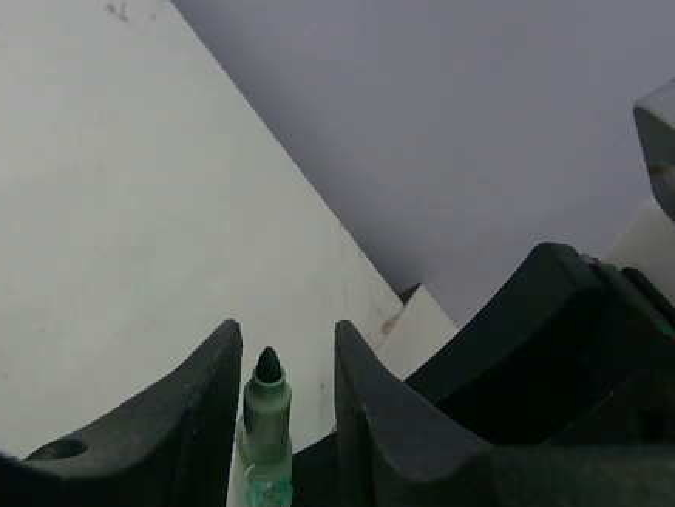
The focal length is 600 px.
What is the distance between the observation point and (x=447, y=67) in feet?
2.120

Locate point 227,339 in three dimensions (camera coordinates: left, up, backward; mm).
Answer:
(24, -18, -128)

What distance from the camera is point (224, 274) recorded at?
0.529 meters

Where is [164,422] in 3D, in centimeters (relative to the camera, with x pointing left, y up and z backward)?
(2.4, -2.4, -8.4)

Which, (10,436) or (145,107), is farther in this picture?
(145,107)

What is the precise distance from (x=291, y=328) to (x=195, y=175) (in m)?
0.169

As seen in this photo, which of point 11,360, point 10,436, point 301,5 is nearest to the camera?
point 10,436

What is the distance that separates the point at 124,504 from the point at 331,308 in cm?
55.6

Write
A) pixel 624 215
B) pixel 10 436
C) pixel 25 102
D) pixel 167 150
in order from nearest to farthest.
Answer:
1. pixel 10 436
2. pixel 25 102
3. pixel 167 150
4. pixel 624 215

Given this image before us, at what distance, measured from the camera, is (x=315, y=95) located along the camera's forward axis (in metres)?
0.712

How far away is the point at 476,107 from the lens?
651 millimetres

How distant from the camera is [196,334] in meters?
0.472

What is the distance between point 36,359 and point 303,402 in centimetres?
23.0

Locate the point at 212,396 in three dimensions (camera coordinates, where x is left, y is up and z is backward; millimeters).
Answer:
(22, -25, -105)

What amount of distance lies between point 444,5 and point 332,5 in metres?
0.123

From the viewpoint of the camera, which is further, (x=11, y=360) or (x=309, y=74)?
(x=309, y=74)

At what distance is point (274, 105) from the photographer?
737mm

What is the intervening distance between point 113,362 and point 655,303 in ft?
1.144

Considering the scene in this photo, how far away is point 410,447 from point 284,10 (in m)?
0.686

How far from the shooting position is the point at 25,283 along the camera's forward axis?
1.274 feet

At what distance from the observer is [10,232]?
399 mm

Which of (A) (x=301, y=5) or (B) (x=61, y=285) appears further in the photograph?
(A) (x=301, y=5)

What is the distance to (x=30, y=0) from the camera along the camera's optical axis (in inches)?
20.47
